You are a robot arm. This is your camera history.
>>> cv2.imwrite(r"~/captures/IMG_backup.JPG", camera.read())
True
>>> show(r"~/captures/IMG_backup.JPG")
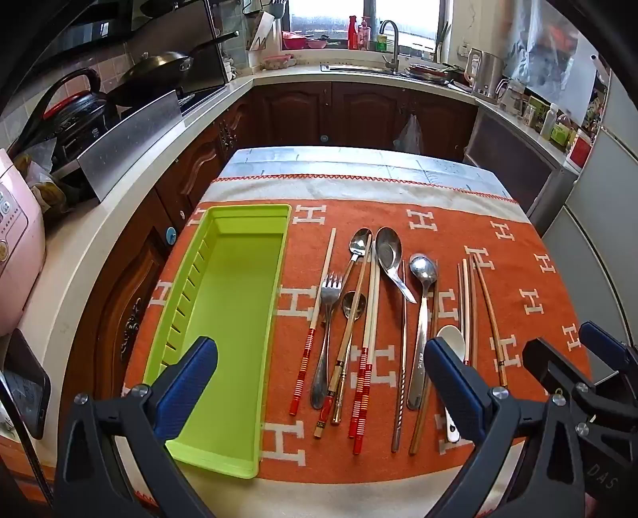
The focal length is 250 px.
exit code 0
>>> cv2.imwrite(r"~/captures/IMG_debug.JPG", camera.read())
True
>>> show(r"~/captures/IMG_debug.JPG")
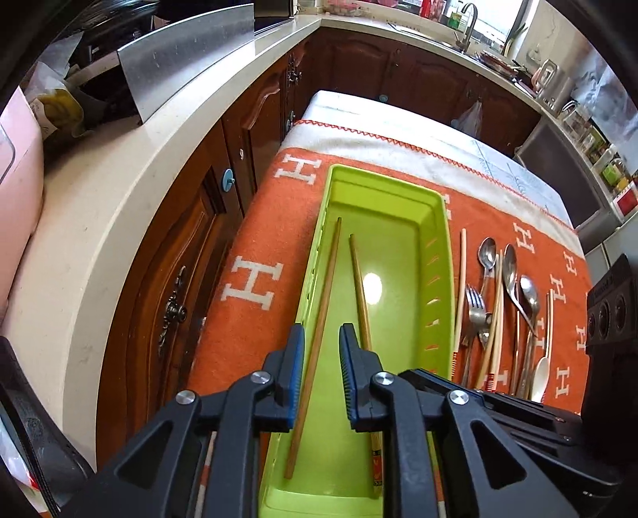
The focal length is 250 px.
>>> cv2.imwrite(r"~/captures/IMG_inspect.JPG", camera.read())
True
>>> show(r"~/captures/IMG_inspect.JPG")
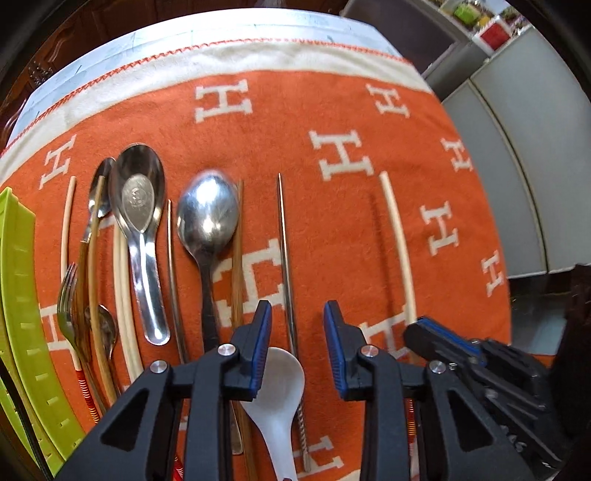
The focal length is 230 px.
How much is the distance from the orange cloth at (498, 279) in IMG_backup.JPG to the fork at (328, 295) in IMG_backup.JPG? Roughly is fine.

255 millimeters

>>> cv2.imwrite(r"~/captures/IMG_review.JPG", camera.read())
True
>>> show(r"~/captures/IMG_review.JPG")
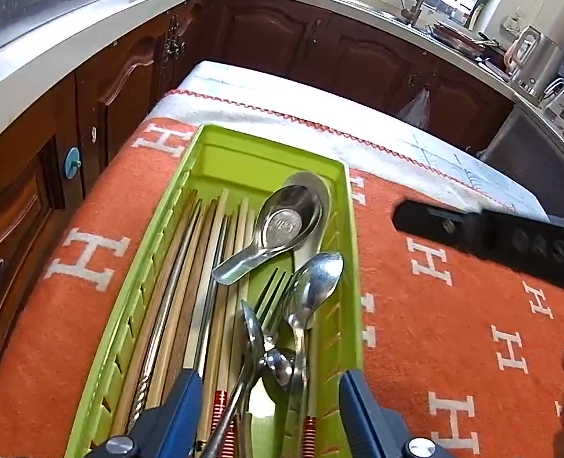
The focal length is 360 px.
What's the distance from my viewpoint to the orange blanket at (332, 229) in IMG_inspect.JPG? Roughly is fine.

153 millimeters

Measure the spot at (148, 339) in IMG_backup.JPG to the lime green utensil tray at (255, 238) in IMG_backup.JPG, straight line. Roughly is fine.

197 millimeters

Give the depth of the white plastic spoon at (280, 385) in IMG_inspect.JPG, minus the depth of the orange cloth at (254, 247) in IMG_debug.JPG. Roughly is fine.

-104 millimeters

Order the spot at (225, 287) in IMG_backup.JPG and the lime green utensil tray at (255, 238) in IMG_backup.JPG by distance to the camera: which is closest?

the spot at (225, 287) in IMG_backup.JPG

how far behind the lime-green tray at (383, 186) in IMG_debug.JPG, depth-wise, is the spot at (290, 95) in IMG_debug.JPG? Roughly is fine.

341 millimeters

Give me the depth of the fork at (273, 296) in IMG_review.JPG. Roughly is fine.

213 millimeters

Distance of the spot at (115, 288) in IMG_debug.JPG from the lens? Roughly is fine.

126 millimeters

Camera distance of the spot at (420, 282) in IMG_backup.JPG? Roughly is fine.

287 millimeters

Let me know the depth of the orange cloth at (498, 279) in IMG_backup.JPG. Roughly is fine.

288 millimeters

